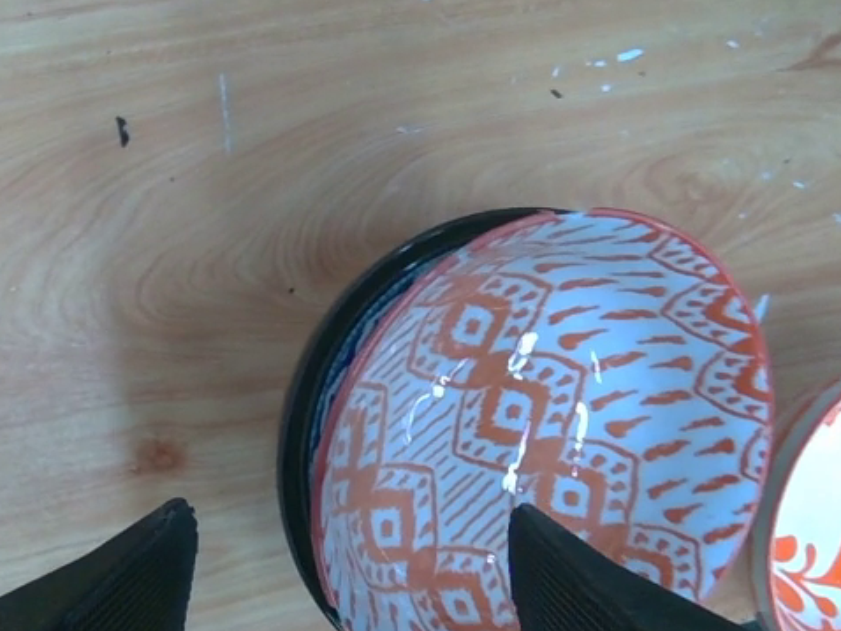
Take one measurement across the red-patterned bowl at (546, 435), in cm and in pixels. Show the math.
Real size ≈ 11.4 cm
Edge pixels: (315, 584), (743, 298)
Size in the image = √((743 − 315)² + (584 − 298)²) = 515 px
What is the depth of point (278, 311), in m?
0.234
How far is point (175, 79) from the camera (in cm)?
21.6
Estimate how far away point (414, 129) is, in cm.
23.3
